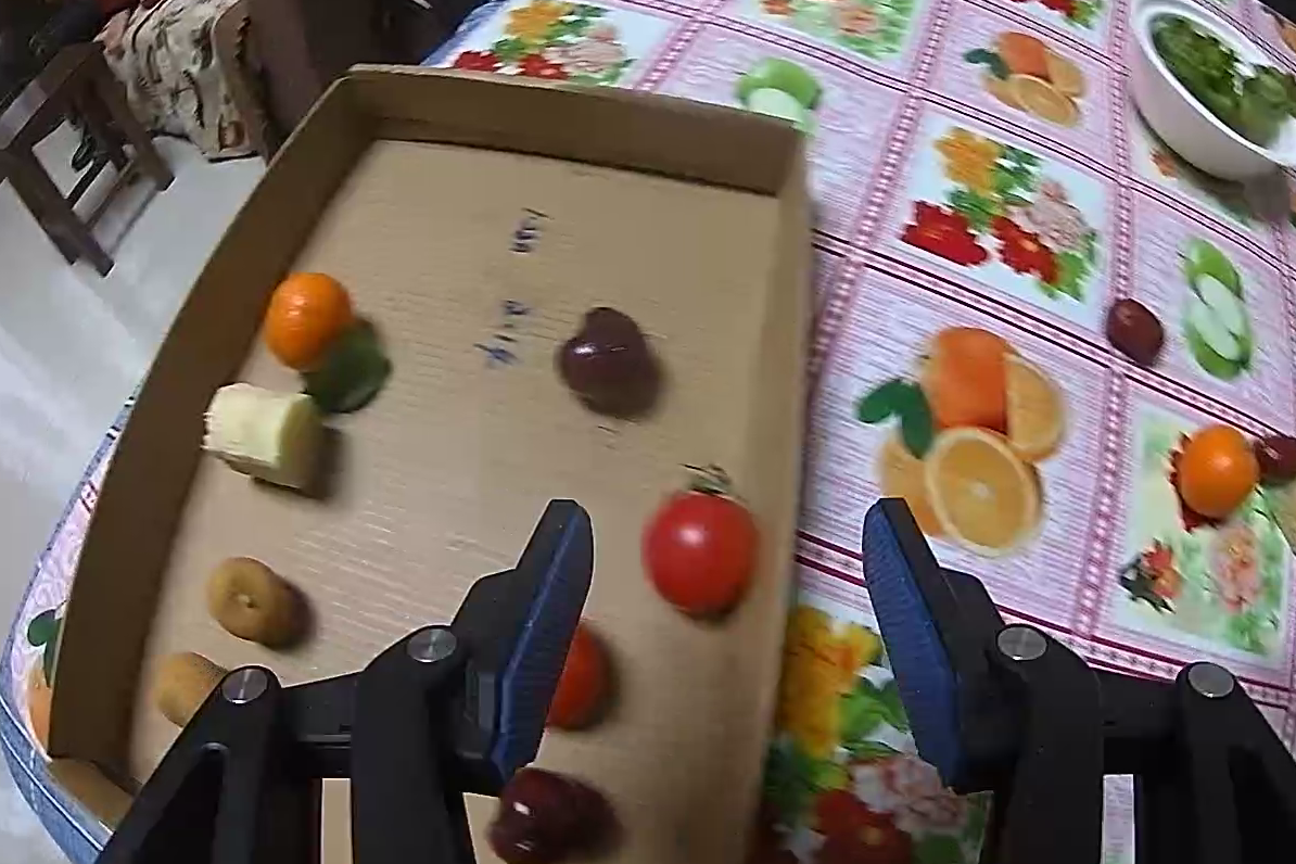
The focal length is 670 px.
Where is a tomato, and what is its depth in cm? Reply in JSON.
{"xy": [701, 538], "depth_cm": 17.1}
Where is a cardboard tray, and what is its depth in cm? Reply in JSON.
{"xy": [478, 210], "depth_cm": 25.8}
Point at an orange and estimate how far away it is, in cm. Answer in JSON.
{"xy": [309, 308], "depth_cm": 19.0}
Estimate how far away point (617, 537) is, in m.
0.196
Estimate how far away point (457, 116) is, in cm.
26.4
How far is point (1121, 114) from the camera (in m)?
0.348
